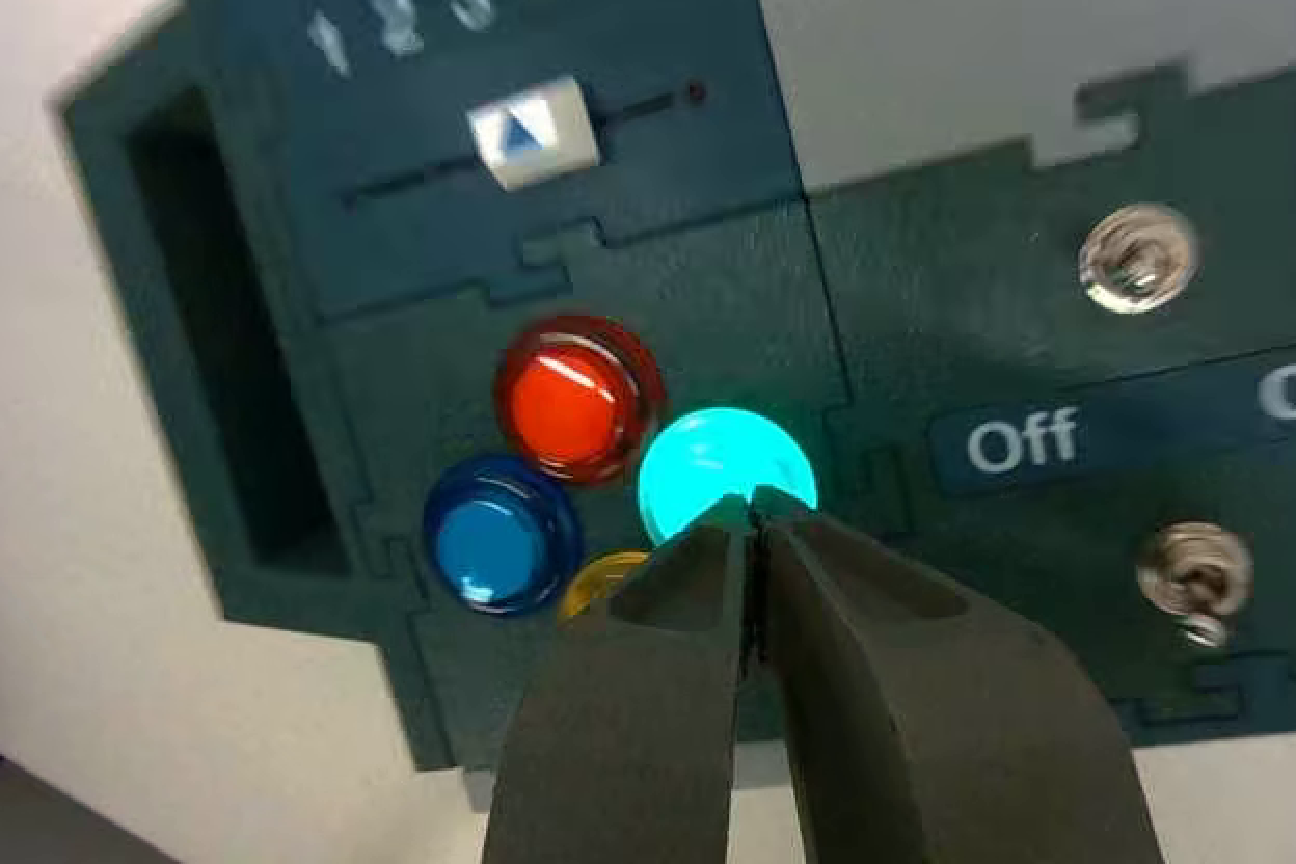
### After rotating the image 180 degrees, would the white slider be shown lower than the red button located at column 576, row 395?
yes

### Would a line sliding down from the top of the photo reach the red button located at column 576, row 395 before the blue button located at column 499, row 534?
yes

